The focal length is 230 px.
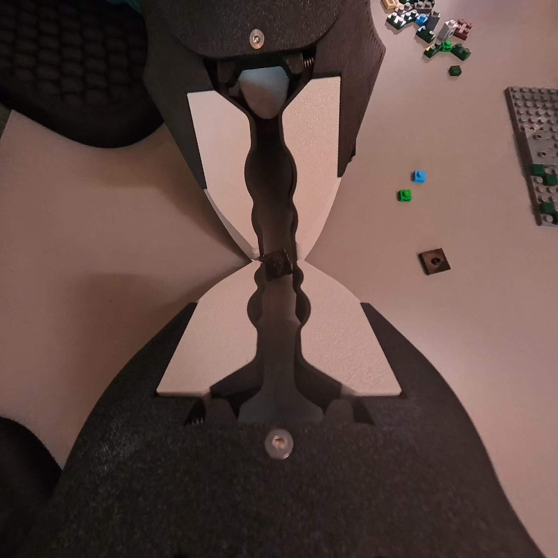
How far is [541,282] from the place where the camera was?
0.16 meters

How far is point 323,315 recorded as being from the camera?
89 mm

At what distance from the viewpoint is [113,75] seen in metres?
0.17

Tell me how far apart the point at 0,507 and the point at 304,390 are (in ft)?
0.52

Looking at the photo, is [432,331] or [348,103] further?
[432,331]

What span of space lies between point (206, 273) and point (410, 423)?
0.13m

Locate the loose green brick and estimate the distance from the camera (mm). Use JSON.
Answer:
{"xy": [404, 195], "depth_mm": 171}

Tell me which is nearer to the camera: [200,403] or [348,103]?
[200,403]

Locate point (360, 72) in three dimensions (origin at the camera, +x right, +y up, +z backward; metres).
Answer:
(0.034, 0.087, -0.099)

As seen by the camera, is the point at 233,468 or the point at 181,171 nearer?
the point at 233,468

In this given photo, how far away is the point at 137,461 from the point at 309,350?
0.162ft

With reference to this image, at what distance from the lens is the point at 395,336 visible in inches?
3.15

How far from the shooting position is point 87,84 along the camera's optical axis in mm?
166

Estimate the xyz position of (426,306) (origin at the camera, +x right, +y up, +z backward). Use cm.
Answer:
(9.9, -1.8, -15.7)

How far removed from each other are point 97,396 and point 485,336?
24.4 cm

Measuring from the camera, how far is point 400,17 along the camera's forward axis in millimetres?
216

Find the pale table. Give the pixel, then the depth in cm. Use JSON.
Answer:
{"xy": [90, 241], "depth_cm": 15.9}

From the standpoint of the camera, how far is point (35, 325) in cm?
14.5

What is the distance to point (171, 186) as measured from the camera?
0.17 meters
